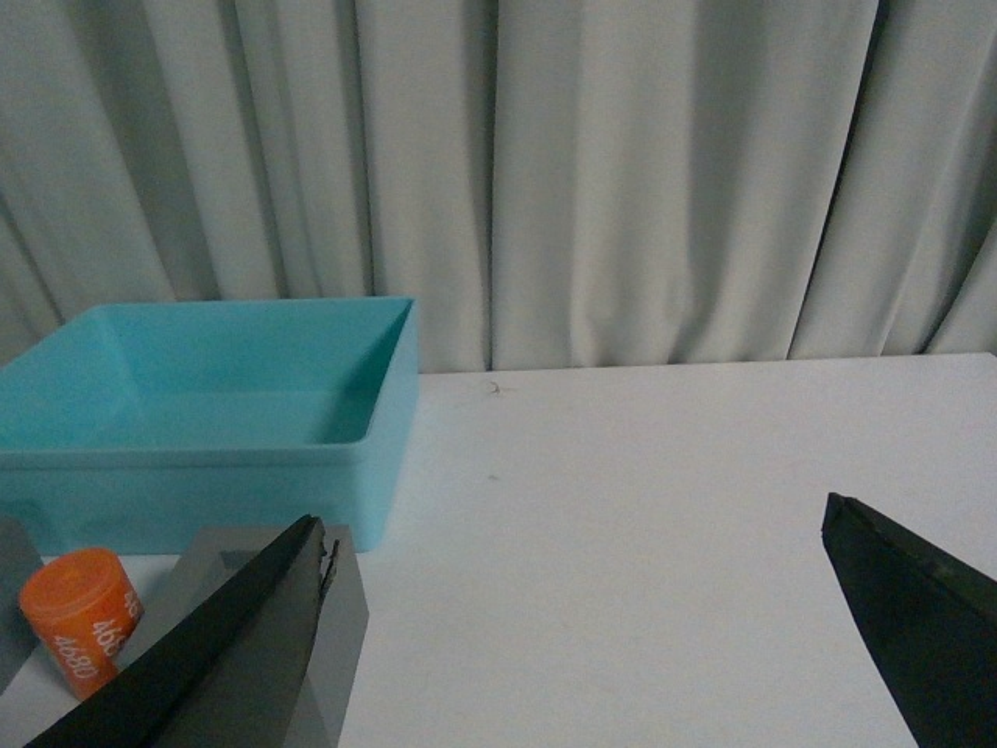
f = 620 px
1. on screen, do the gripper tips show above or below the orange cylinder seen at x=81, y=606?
Above.
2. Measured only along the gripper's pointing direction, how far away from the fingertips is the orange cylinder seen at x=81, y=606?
141 mm.
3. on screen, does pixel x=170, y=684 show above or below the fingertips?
Below.
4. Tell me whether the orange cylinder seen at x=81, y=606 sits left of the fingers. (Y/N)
Y.
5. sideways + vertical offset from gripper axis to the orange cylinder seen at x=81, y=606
Left 225 mm, down 191 mm.
